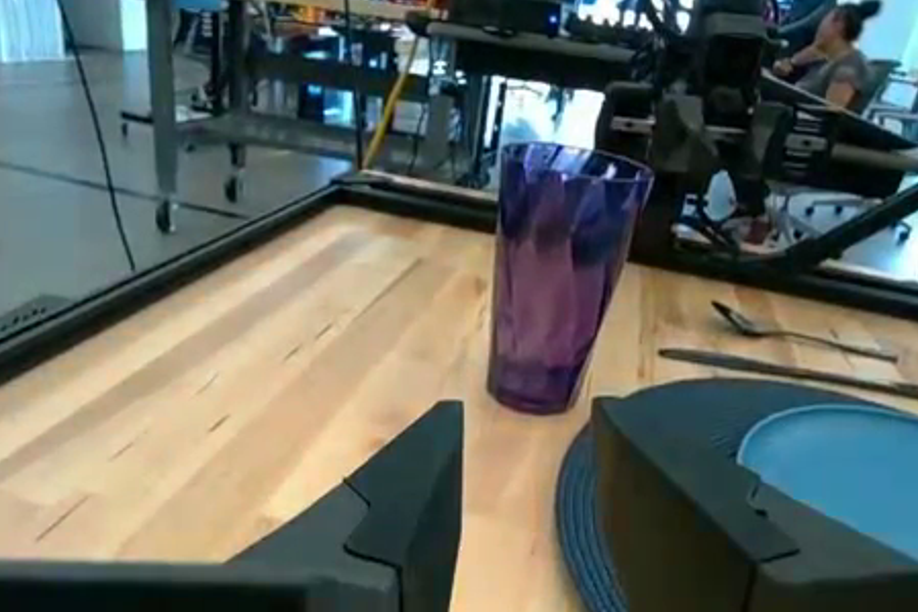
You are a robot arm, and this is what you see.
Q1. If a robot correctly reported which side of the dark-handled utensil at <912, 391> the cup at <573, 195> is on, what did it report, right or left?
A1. Left

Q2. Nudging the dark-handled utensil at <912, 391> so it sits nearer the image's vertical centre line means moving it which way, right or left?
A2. Left

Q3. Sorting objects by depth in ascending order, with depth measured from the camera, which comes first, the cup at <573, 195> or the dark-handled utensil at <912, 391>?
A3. The cup

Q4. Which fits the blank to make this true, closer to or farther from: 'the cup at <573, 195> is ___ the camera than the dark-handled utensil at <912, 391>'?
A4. Closer to

